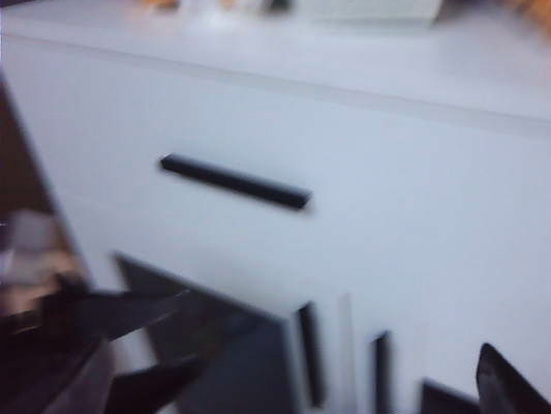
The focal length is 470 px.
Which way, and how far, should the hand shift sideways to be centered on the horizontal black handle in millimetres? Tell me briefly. Around 79 mm to the left.
